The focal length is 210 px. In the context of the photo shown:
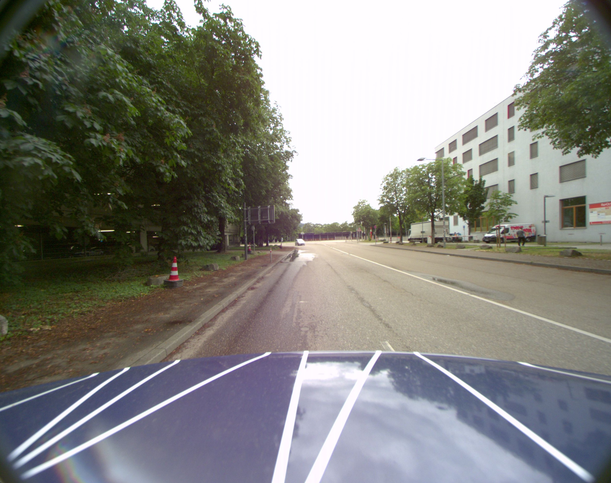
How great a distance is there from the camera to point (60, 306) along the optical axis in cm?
494

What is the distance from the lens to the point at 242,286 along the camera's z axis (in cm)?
750

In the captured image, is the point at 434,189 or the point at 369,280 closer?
the point at 369,280

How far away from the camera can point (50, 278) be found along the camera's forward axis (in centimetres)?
756

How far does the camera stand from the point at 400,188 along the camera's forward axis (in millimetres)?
30008

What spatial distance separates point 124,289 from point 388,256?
1593 centimetres

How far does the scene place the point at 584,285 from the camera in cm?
634

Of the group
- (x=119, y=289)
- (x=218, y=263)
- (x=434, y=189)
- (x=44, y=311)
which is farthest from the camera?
(x=434, y=189)

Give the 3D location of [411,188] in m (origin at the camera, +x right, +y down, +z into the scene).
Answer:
(14.41, -7.63, 29.40)

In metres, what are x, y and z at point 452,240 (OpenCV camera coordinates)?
(23.81, -0.60, 34.93)

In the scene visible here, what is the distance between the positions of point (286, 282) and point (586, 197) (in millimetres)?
33792

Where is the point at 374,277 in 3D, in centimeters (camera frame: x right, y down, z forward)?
(277, 139, 883)

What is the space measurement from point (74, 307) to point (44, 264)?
7.66 meters

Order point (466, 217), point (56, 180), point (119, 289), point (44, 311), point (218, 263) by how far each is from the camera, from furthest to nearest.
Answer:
point (466, 217) > point (218, 263) > point (119, 289) > point (44, 311) > point (56, 180)

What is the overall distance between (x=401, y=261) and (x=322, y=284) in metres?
8.08

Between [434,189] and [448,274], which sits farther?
[434,189]

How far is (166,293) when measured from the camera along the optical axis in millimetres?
6478

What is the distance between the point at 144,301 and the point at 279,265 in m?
8.85

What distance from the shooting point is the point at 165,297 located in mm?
6083

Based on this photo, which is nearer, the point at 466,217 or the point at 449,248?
the point at 449,248

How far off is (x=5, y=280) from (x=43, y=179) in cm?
440

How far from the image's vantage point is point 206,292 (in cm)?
658

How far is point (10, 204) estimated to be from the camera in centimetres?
303
